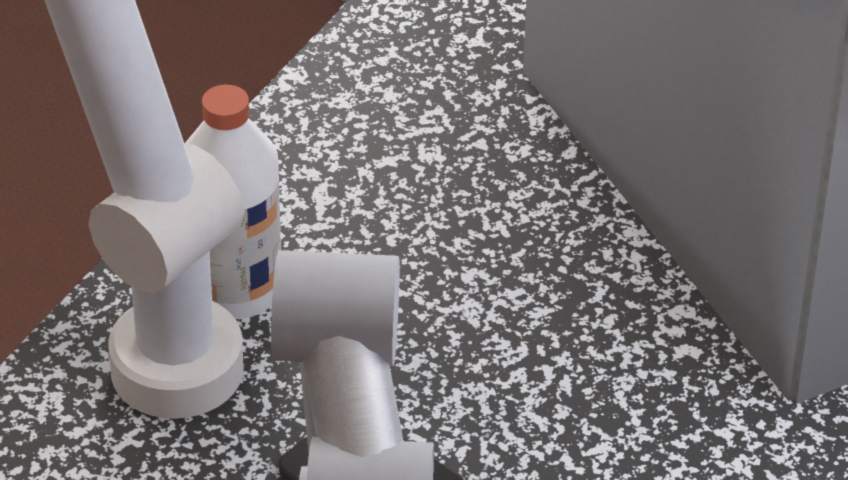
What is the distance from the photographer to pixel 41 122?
3420 mm

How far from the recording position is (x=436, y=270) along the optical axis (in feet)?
6.667

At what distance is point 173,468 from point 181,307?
0.347 feet

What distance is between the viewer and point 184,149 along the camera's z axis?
6.009 feet

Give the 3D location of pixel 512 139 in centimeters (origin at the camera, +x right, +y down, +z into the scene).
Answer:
(6.4, -7.3, 213.0)

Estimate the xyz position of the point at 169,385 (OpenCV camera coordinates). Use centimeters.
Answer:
(-16.5, 9.4, 190.6)

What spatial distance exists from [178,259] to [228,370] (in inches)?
4.73

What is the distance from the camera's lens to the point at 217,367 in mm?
1916

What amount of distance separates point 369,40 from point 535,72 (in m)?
0.134

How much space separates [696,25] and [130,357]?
42.5 cm

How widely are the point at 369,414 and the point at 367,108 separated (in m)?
0.700

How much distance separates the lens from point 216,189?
6.056 feet

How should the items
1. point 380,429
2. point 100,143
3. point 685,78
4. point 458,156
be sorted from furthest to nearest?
1. point 458,156
2. point 685,78
3. point 100,143
4. point 380,429

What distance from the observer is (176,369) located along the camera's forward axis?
1914 mm

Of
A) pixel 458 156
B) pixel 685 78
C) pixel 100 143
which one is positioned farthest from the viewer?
pixel 458 156

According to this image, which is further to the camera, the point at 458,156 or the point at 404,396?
the point at 458,156

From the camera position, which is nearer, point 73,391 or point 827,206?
point 827,206

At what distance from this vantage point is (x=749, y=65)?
1846mm

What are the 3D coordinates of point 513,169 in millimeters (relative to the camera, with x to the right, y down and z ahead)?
(64, -50, 2107)

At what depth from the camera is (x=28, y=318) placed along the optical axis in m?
3.191

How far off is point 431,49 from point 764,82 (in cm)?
42.3

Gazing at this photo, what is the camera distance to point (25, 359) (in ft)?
6.454
